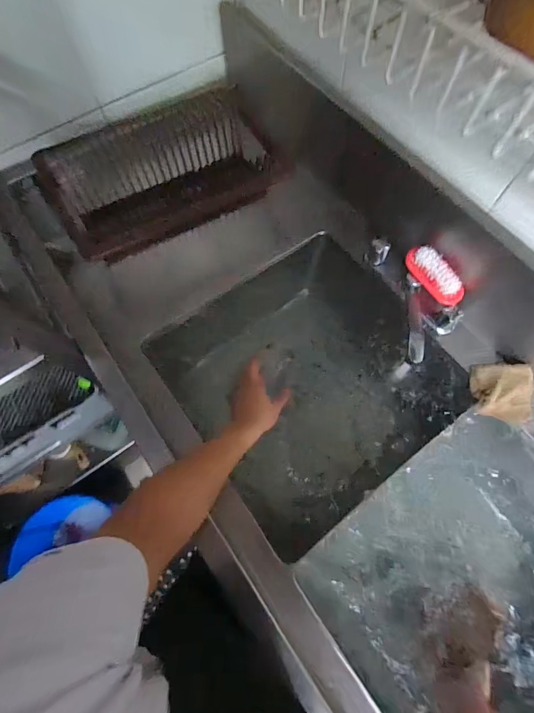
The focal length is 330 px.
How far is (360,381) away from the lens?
66.8 cm

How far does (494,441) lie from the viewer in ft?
2.15

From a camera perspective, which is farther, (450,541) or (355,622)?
(450,541)

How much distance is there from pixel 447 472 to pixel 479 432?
0.345ft

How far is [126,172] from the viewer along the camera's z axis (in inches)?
30.96

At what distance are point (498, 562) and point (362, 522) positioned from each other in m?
0.28

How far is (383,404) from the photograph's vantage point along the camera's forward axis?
65.8 cm

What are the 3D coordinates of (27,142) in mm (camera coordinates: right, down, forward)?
(-550, -493, 771)

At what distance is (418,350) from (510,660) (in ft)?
1.85

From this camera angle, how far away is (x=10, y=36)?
690mm

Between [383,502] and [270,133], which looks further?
[270,133]

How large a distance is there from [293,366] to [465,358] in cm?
36.7

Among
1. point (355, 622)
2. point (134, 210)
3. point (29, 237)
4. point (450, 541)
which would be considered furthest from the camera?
point (134, 210)

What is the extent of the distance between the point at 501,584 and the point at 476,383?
37.5 cm

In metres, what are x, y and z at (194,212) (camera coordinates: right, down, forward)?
(-0.180, -0.359, 0.831)

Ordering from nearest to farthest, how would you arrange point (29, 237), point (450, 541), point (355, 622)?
point (355, 622), point (450, 541), point (29, 237)

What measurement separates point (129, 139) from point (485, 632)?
4.064ft

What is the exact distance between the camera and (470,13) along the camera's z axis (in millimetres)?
278

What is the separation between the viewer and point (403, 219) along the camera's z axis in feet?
2.39

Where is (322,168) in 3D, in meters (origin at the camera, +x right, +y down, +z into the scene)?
(0.134, -0.452, 0.799)

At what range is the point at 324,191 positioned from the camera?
32.21 inches

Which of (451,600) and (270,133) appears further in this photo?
(270,133)

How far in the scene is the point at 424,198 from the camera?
0.68 m
